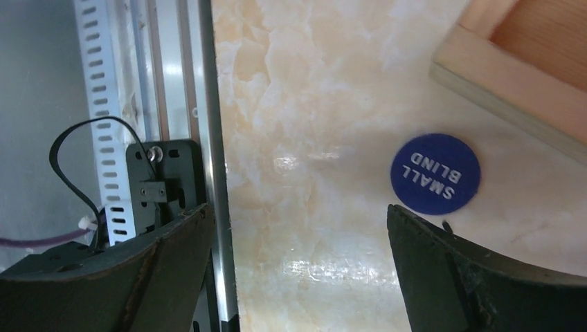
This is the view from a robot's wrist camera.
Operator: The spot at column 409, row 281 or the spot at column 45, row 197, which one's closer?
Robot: The spot at column 409, row 281.
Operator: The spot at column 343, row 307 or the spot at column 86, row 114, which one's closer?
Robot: The spot at column 343, row 307.
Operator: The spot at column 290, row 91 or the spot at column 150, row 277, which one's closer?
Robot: The spot at column 150, row 277.
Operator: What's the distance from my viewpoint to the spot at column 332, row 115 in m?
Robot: 0.192 metres.
